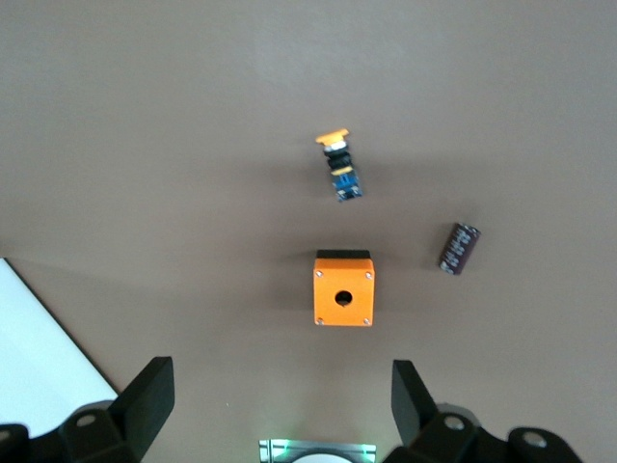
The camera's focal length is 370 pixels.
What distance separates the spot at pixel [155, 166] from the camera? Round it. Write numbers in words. forty-eight centimetres
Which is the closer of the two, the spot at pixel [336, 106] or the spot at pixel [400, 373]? the spot at pixel [400, 373]
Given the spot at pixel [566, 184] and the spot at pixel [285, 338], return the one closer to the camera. the spot at pixel [566, 184]
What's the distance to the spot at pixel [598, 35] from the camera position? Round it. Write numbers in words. thirty-nine centimetres
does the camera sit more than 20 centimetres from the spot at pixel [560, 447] no
